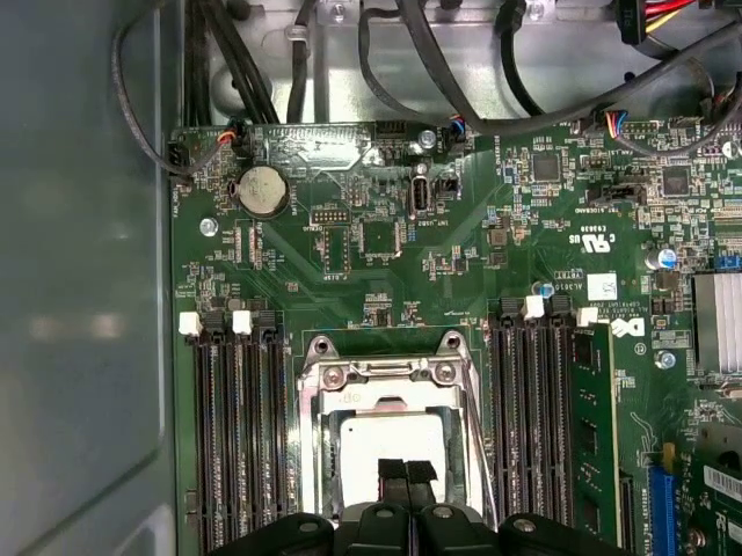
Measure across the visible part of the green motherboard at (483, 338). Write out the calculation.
Physical span ~ 22.4 cm
Edge pixels: (174, 338), (696, 338)
Apparent span = 696 - 174 = 522 px
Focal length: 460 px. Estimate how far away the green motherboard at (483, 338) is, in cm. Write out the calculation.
Depth = focal length * physical span / apparent span = 460 * 22.4 / 522 = 19.7 cm
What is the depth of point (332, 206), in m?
0.20
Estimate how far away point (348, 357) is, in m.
0.19
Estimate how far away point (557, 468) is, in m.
0.19
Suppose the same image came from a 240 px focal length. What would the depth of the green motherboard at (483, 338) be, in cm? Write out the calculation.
Depth = focal length * physical span / apparent span = 240 * 22.4 / 522 = 10.3 cm
